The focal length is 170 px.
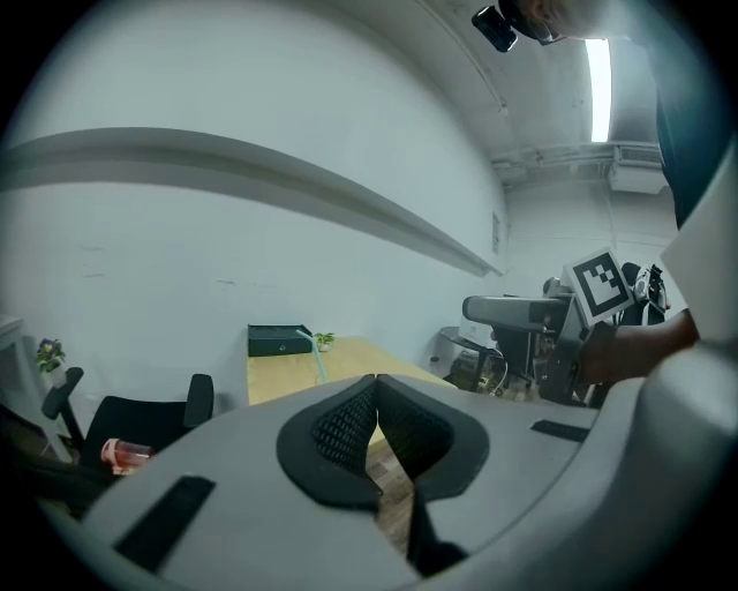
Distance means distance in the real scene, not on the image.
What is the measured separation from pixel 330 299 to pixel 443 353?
1365 millimetres

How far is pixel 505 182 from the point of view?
2211mm

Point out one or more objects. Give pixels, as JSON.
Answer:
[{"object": "straw", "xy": [322, 368]}]

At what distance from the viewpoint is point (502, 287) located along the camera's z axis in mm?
2528

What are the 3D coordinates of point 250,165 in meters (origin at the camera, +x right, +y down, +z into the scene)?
(-0.499, -0.534, 0.542)

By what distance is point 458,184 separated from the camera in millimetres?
1256

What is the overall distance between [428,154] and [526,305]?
1.318 m

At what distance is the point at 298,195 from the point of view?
0.692 m

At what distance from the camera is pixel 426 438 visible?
0.216 ft

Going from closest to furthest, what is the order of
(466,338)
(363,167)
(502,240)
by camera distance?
(363,167), (466,338), (502,240)

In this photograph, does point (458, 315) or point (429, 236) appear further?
point (458, 315)

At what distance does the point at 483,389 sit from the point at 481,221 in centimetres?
178.1

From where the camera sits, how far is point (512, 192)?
7.418 ft

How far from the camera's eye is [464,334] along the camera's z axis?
1.141 m

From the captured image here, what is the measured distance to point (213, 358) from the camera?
1.799 ft

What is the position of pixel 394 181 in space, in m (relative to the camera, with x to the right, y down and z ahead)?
(0.128, -0.592, 0.824)

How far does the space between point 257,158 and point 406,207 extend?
0.746 metres
